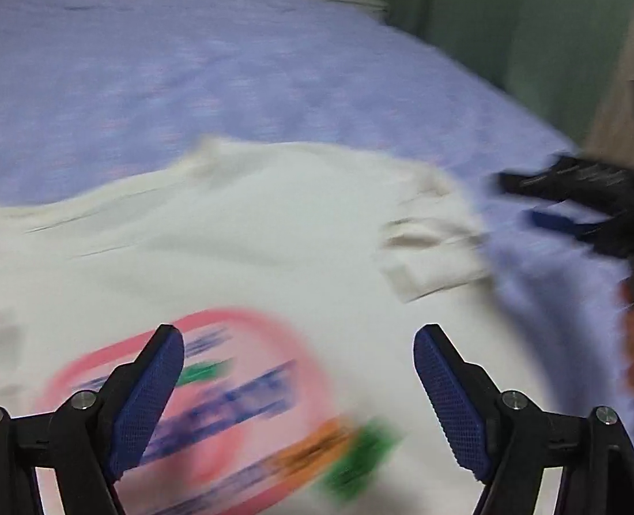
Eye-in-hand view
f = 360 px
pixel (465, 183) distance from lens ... 33 centimetres
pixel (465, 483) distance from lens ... 17 centimetres
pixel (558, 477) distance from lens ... 17 centimetres
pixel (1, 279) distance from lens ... 16 centimetres
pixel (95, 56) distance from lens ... 38 centimetres
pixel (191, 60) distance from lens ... 39 centimetres
